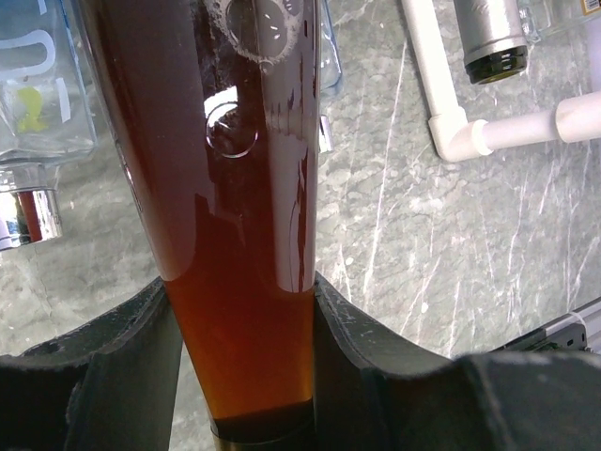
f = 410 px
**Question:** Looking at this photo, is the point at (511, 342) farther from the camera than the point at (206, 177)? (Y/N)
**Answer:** Y

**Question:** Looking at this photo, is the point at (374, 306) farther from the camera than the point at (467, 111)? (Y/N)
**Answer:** N

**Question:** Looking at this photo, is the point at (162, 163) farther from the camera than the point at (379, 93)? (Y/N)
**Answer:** N

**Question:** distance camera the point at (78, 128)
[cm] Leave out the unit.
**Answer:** 18

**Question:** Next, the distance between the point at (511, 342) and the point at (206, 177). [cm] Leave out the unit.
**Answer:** 50

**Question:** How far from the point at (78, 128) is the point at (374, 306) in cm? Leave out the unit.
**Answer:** 28

